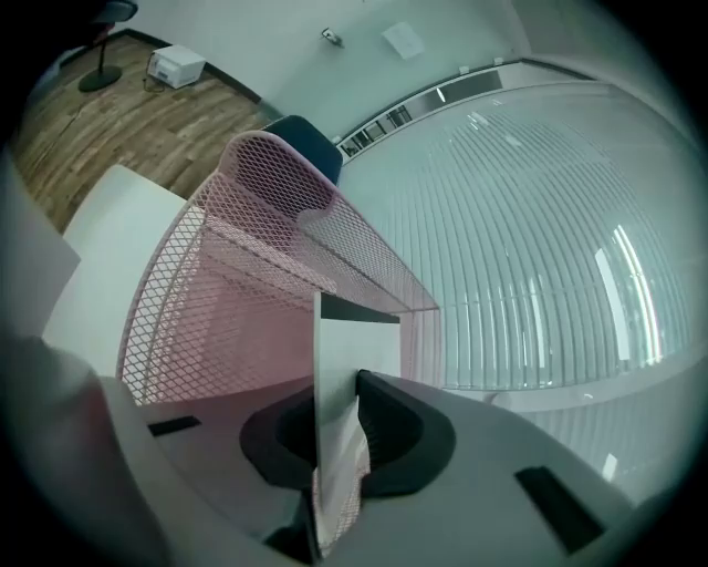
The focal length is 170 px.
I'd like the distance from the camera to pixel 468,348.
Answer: 25.4 cm.
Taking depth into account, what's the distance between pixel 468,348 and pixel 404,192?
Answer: 49.2 cm.
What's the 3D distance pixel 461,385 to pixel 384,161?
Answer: 84.5 cm.
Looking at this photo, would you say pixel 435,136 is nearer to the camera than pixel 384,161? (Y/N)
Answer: Y.
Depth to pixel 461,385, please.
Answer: 23.0 cm.
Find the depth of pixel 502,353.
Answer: 21.2 cm.
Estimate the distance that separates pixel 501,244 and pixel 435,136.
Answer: 56.9 cm.
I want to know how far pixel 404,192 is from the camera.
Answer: 50.3 cm.
